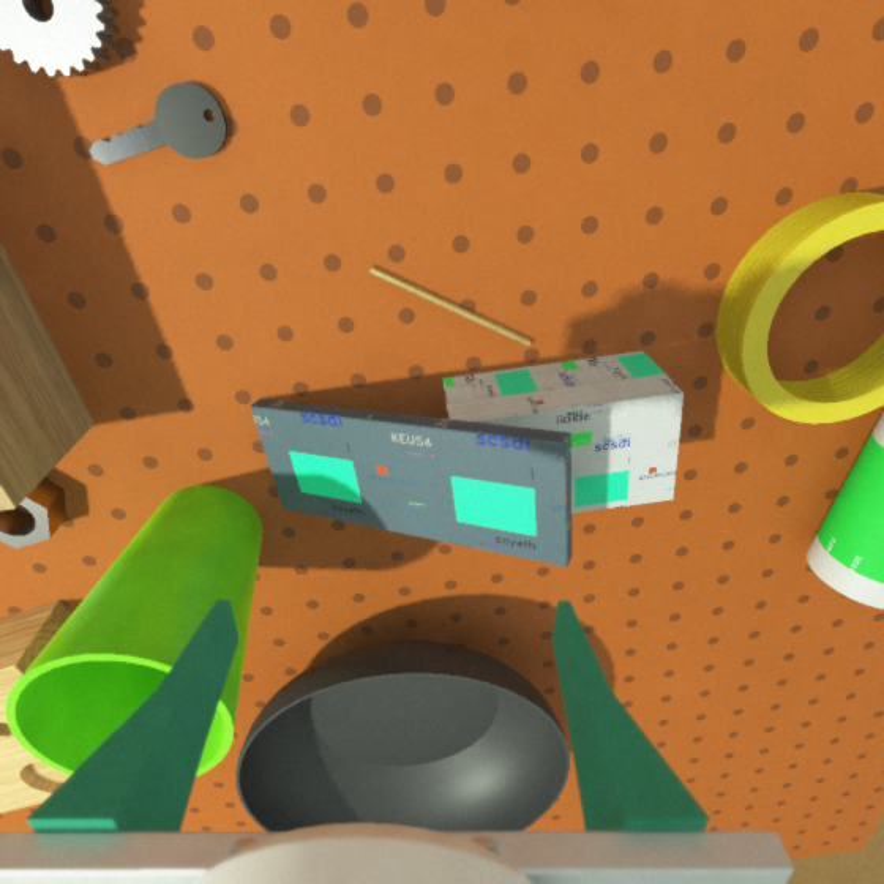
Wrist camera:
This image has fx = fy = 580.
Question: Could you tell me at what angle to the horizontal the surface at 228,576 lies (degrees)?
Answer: 84 degrees.

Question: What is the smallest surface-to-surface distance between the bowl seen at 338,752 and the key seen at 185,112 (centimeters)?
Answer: 24.4 centimetres.

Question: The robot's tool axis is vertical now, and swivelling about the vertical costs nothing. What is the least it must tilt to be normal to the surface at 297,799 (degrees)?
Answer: 58 degrees.

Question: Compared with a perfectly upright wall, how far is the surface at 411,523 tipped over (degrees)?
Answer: 62 degrees.

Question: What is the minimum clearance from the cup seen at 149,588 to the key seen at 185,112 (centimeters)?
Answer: 14.6 centimetres.

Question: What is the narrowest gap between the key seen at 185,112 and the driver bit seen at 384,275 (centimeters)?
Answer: 7.0 centimetres.

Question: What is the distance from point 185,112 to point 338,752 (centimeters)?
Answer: 38.8 centimetres.

